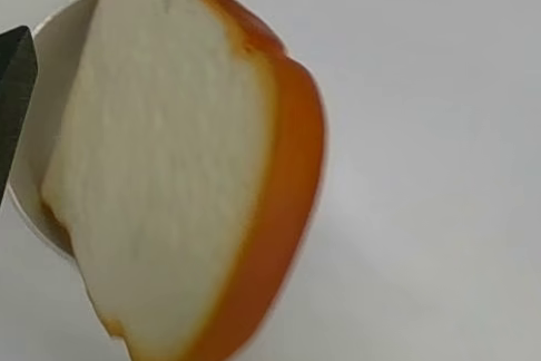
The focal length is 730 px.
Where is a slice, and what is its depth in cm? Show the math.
Location: (187, 157)
Edge pixels: (129, 350), (236, 2)
Apparent span = √((236 − 129)² + (350 − 2)²) = 364 px
Actual span ≈ 10.3 cm
Distance = focal length × actual span / apparent span = 730 × 10.3 / 364 = 20.7 cm
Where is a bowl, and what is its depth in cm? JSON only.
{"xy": [58, 37], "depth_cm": 28.4}
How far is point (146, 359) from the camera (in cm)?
20.0
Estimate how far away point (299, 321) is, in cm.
31.7
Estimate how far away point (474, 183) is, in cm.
34.1
